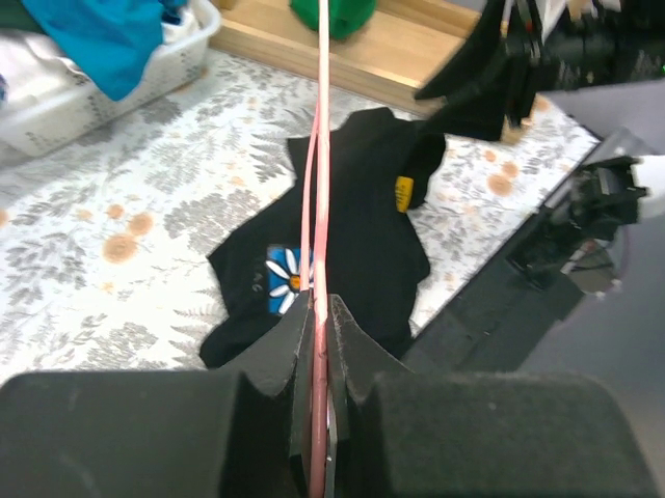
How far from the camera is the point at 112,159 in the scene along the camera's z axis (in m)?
0.56

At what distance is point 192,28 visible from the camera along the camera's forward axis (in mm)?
568

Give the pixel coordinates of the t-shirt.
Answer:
[353,228]

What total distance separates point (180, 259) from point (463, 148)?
470 millimetres

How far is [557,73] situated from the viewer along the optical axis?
328 millimetres

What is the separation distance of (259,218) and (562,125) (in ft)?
1.94

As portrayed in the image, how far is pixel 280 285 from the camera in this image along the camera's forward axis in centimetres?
41.7

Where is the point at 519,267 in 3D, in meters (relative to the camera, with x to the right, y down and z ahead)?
(0.280, 0.021, 0.584)

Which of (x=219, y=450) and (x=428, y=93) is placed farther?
(x=428, y=93)

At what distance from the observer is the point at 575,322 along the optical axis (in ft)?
1.85

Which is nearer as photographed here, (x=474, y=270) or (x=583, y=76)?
(x=583, y=76)

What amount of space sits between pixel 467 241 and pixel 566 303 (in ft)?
0.54

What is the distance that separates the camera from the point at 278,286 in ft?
1.37

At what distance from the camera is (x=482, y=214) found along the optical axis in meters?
0.61

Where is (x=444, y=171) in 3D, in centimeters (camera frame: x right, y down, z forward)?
(18.8, -12.7, 63.7)

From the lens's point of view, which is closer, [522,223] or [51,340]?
[51,340]

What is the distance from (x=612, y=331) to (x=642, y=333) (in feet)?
0.15

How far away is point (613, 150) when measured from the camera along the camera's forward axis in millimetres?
706
